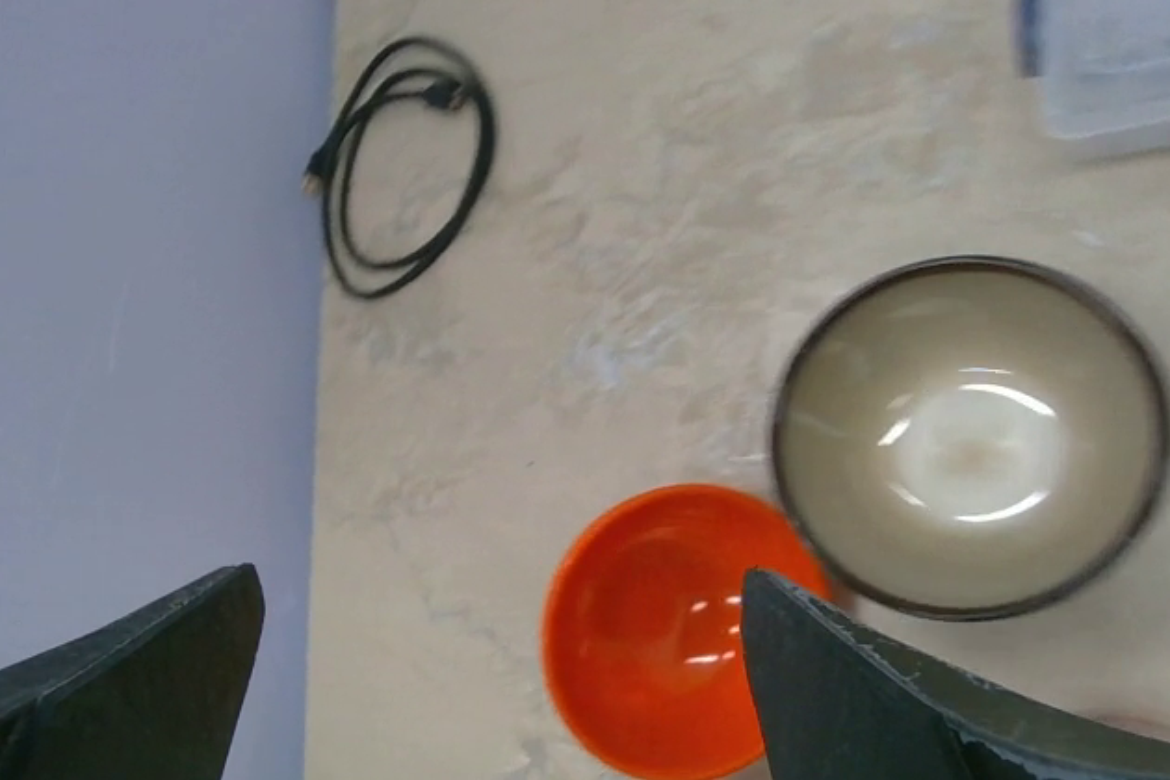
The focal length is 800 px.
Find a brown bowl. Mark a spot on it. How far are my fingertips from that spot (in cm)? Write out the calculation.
Where the fingertips would meet: at (497, 582), depth ≈ 14.8 cm
Brown bowl: at (972, 444), depth ≈ 29.1 cm
Forward = object depth - fingertip depth = 29.1 - 14.8 = 14.3 cm
Right of the fingertips ≈ 16.6 cm
Down from the fingertips ≈ -2.6 cm
Distance = sqrt(forward^2 + right^2 + down^2) = sqrt(14.3^2 + 16.6^2 + (-2.6)^2) = 22.1 cm
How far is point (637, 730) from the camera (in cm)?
29.8
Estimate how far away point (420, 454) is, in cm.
46.8
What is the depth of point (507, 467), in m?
0.427
